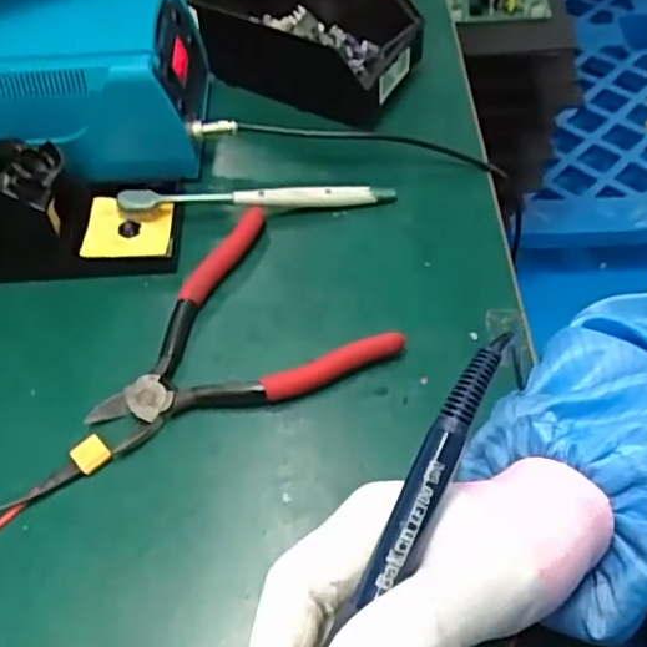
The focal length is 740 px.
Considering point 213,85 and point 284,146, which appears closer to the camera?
point 284,146

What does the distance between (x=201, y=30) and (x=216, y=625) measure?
0.432 metres

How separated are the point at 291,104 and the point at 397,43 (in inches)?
3.90

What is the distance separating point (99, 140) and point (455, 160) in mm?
252

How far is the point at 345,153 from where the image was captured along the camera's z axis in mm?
543

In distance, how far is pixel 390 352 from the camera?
1.411 ft

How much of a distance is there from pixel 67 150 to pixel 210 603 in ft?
1.076

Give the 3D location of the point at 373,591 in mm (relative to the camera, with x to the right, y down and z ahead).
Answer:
(15, 80, 219)

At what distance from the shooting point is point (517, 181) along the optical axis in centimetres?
118.9

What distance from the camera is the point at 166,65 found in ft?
1.628

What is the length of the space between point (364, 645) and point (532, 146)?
42.30 inches

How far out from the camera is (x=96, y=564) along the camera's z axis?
0.373m

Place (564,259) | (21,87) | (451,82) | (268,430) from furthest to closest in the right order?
1. (564,259)
2. (451,82)
3. (21,87)
4. (268,430)

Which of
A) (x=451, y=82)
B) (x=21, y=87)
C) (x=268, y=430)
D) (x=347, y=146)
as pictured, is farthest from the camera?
(x=451, y=82)

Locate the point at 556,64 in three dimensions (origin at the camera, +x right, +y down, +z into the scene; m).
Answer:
(0.340, -0.377, 1.067)

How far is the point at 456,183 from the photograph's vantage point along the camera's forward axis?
531 mm

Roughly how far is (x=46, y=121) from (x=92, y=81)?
46 millimetres

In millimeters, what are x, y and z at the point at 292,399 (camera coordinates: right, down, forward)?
(-18, 44, 421)

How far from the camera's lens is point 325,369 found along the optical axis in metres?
0.418

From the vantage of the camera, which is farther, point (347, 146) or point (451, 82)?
point (451, 82)

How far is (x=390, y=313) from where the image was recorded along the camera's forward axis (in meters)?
0.459

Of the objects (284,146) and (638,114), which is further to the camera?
(638,114)

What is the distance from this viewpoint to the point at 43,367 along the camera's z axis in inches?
17.88
